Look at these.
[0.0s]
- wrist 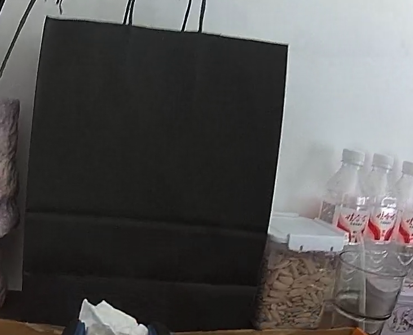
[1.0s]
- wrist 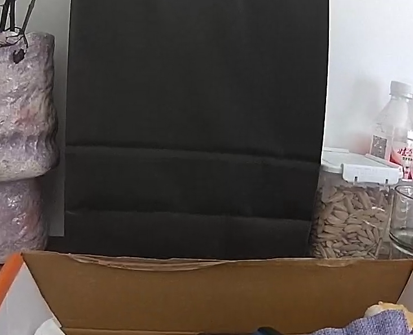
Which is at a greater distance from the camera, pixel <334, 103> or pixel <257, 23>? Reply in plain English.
For pixel <334, 103> versus pixel <257, 23>, the deeper object is pixel <334, 103>.
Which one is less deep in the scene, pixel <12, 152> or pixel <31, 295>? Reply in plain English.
Looking at pixel <12, 152> and pixel <31, 295>, the camera sits closer to pixel <31, 295>.
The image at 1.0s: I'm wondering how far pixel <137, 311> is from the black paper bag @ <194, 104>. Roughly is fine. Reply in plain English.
From the black paper bag @ <194, 104> to pixel <137, 311> it is 20 cm.
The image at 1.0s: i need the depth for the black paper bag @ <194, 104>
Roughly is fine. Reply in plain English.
Along the camera's viewing axis, the black paper bag @ <194, 104> is 40 cm out.
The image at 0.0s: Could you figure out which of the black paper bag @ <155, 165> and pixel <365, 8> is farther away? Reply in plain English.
Comparing the black paper bag @ <155, 165> with pixel <365, 8>, the object at greater depth is pixel <365, 8>.
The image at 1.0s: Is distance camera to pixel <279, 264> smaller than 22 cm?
no
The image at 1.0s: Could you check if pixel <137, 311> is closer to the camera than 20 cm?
no
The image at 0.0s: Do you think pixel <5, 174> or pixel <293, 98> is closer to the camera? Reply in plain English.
Out of pixel <5, 174> and pixel <293, 98>, closest to the camera is pixel <5, 174>.
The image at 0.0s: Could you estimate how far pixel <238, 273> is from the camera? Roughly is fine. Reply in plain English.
The range from the camera to pixel <238, 273> is 45 cm.
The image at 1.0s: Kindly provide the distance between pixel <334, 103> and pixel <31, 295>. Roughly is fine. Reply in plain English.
As the crow flies, pixel <334, 103> to pixel <31, 295> is 44 cm.
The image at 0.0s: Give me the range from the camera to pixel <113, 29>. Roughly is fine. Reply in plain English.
In camera coordinates, pixel <113, 29> has a depth of 41 cm.
